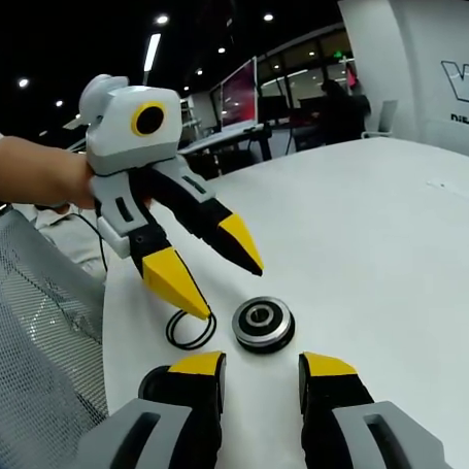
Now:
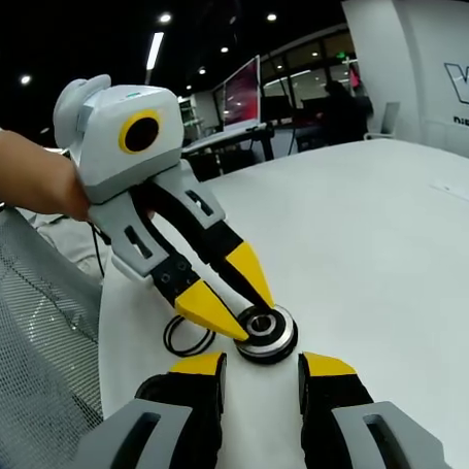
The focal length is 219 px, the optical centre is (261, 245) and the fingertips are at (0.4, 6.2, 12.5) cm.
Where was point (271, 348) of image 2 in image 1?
[269, 338]
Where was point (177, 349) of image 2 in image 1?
[179, 342]
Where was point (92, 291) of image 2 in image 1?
[95, 292]
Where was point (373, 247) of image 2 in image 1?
[369, 244]
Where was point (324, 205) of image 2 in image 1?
[321, 203]
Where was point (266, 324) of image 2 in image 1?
[264, 315]
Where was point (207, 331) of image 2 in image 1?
[208, 324]
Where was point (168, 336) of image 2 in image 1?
[170, 331]
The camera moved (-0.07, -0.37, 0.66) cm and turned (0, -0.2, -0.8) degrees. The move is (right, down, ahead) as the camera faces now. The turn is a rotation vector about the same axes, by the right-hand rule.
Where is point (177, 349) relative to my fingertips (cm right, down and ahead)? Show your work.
Match in image 1: (179, 342)
Lens distortion: too large to triangulate
Depth by eye ~ 15.0 cm
Right of the camera ~ -6.7 cm
Down from the camera ~ 8.3 cm
From the fingertips = (right, down, depth) - fingertips = (-6.7, 8.3, 15.0) - (0.4, 6.2, 12.5) = (-7.1, 2.1, 2.5) cm
Between the fingers? no
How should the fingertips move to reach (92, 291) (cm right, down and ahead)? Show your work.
Match in image 1: (95, 292)
Lens distortion: too large to triangulate
Depth by eye ~ 23.3 cm
Right of the camera ~ -23.7 cm
Down from the camera ~ 6.4 cm
From the fingertips = (right, down, depth) - fingertips = (-23.7, 6.4, 23.3) - (0.4, 6.2, 12.5) = (-24.1, 0.2, 10.8) cm
Between the fingers? no
